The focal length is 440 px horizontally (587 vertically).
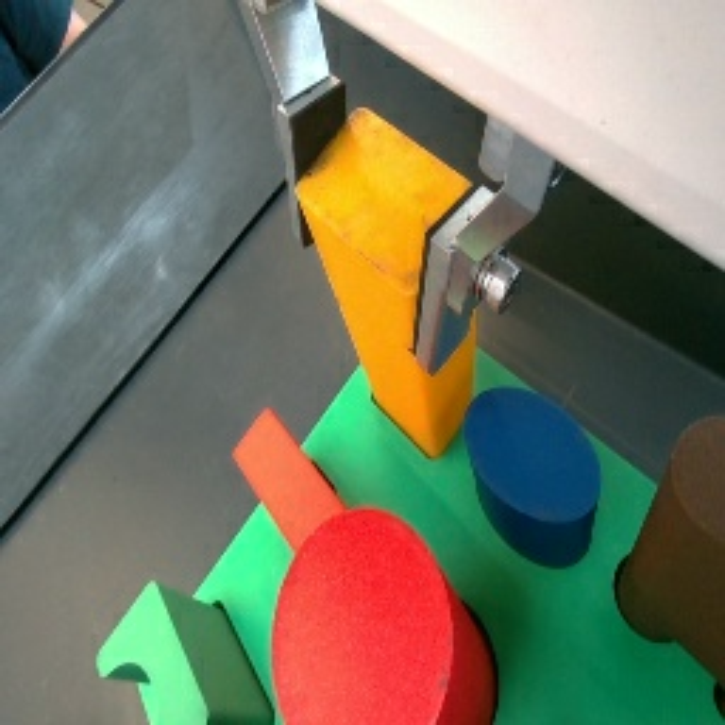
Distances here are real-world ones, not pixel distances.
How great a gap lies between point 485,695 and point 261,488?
0.359 feet

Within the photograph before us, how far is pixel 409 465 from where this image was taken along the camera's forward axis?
0.776ft

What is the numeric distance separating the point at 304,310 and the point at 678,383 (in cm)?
26.7

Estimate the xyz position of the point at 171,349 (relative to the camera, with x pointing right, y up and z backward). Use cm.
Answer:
(-17.5, 0.9, -42.2)

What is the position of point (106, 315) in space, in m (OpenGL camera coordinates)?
(-0.237, 0.033, -0.419)

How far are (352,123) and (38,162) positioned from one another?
1.357ft

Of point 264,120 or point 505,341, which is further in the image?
point 264,120

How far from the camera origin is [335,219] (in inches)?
5.17

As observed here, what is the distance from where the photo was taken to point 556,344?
28.8cm

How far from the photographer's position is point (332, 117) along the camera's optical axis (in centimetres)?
13.7

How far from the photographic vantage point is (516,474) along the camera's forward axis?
165 millimetres

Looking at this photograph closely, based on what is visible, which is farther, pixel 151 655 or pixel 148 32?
pixel 148 32

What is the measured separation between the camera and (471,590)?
0.661 feet

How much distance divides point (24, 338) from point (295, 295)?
0.843 feet

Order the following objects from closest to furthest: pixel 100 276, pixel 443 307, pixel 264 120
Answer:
pixel 443 307 → pixel 100 276 → pixel 264 120

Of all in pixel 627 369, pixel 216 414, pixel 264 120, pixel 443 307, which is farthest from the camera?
pixel 264 120

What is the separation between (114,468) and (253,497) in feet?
0.49

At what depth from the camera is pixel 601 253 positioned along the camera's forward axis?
0.892 feet

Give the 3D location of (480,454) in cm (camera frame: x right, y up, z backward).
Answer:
(4.9, -2.7, -17.3)

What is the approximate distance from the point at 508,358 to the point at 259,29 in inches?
8.99

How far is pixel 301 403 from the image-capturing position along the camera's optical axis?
0.34 metres

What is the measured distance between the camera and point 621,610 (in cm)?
17.6
